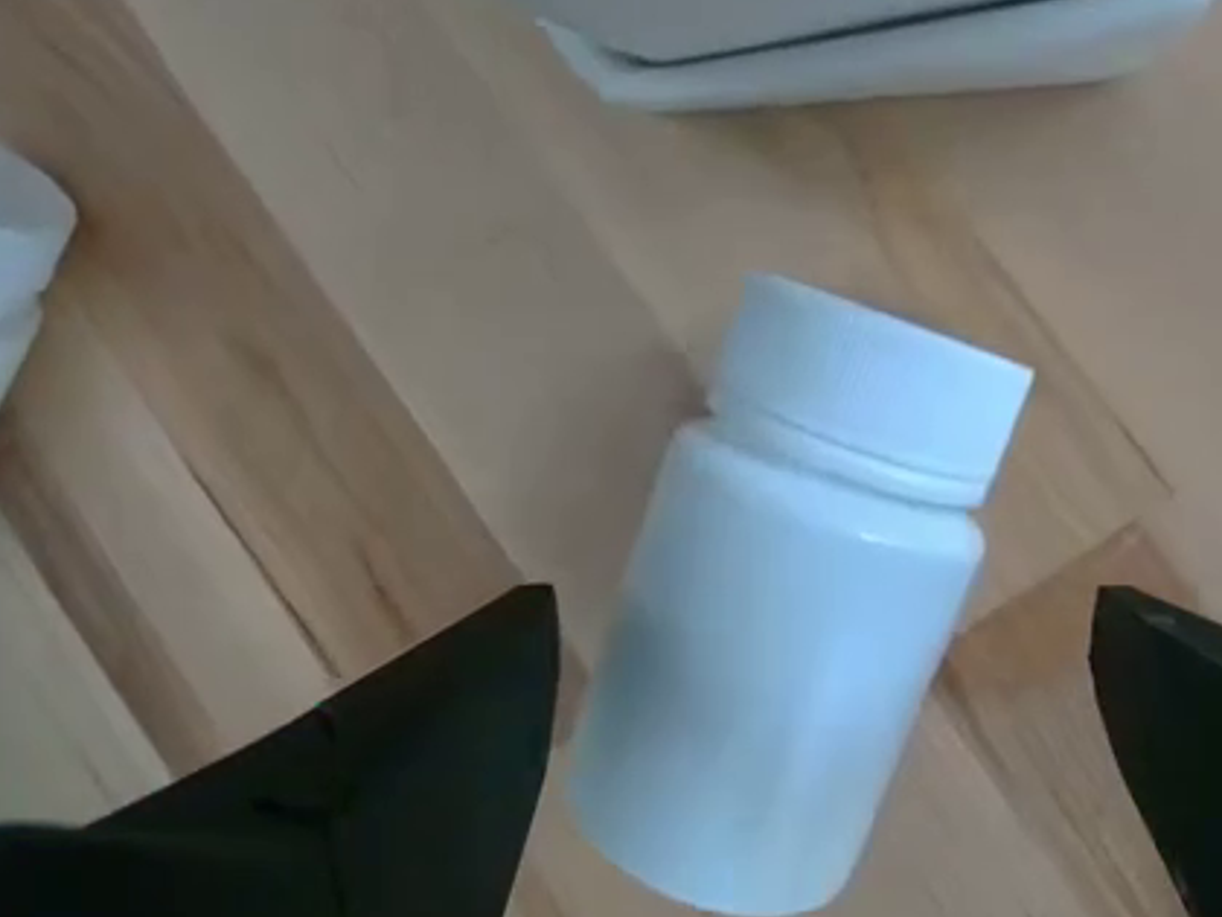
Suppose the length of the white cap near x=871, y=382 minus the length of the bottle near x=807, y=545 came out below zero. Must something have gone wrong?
No
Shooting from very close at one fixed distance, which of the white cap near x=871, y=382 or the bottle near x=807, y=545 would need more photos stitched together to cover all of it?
The bottle
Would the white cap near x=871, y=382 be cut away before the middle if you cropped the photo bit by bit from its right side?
Yes
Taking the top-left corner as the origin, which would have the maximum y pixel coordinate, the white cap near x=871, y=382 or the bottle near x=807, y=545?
The bottle
